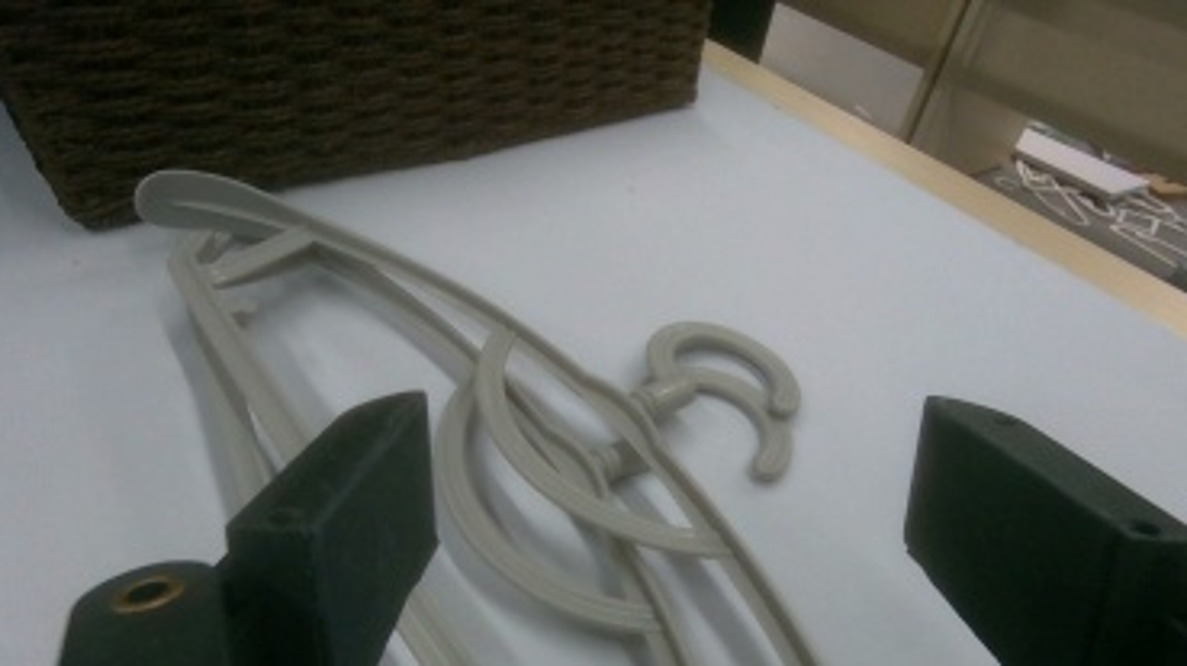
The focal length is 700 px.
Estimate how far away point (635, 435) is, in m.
0.247
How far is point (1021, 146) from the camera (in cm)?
215.9
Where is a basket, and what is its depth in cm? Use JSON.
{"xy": [275, 91], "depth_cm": 32.8}
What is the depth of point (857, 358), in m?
0.316
